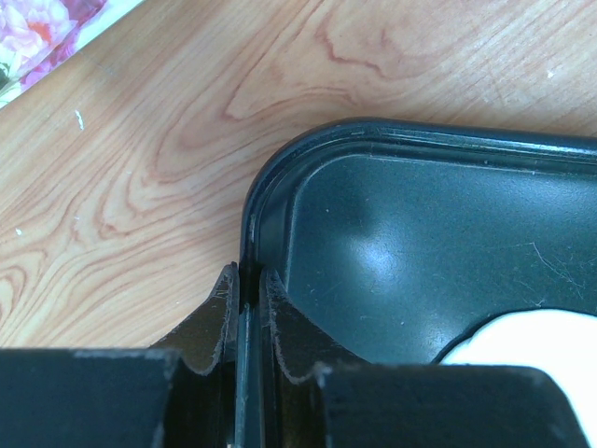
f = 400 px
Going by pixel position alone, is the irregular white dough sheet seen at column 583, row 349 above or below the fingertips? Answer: below
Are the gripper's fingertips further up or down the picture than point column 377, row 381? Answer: up
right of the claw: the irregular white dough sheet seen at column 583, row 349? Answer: yes
